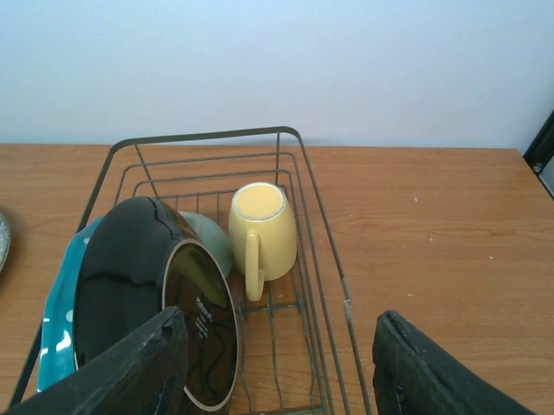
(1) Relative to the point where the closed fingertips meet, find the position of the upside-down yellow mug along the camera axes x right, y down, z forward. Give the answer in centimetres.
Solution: (-1.6, -1.1, 25.3)
